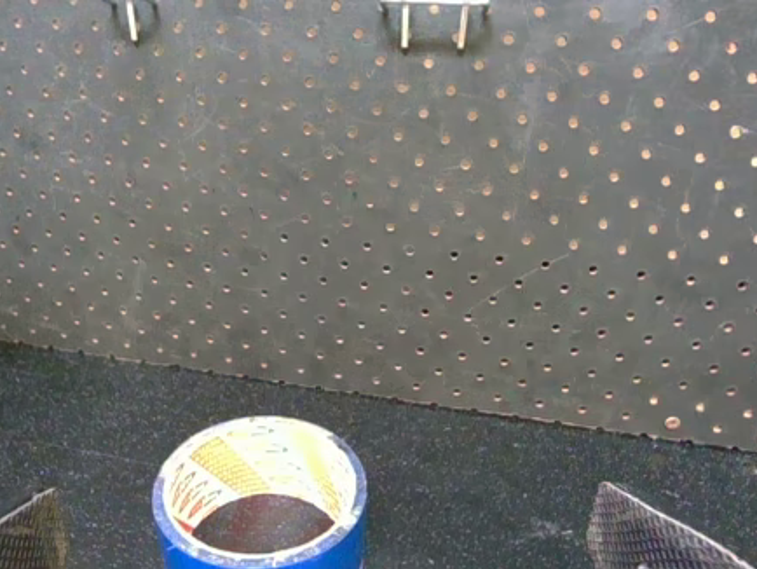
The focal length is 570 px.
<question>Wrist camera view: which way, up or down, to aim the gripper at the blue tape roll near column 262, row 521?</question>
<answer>down</answer>
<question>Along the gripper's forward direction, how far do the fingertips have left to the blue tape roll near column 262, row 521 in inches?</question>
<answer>5.3</answer>
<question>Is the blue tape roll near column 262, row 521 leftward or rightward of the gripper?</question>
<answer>left</answer>
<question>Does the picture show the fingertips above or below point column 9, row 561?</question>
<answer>above</answer>
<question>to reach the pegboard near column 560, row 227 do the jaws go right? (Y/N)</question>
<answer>Y</answer>
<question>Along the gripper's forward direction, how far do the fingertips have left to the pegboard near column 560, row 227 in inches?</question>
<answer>9.0</answer>
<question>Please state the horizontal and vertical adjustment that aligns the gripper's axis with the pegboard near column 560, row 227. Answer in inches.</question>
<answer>4.8 right / 1.2 down</answer>
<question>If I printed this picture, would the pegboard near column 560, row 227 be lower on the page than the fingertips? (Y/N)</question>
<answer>N</answer>
